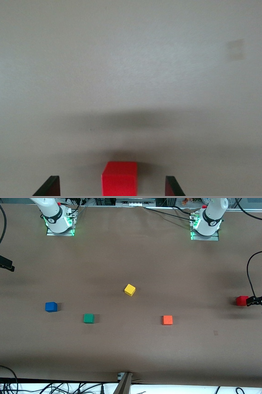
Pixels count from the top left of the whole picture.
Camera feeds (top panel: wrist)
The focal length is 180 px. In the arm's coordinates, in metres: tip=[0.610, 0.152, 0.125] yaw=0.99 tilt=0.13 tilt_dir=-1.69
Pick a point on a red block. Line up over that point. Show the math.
Red block: pixel (119, 190)
Going straight down, the gripper lands at: (127, 140)
Gap right in the image: about -0.007 m
Gap up in the image: about -0.056 m
Image right, in the arm's axes = (cos(yaw), sin(yaw)) = (cos(0.99), sin(0.99)) = (0.549, 0.836)
Image up, in the arm's axes = (-sin(yaw), cos(yaw)) = (-0.836, 0.549)
Move = gap right * image right + gap up * image up = -0.007 * (0.549, 0.836) + (-0.056) * (-0.836, 0.549) = (0.043, -0.037) m
Target = tip + move = (0.610, 0.152) + (0.043, -0.037) = (0.653, 0.115) m
Length of the move = sqrt(0.043^2 + (-0.037)^2) = 0.057 m
Lined up already (within 0.02 m)? 0.057 >= 0.02, so no
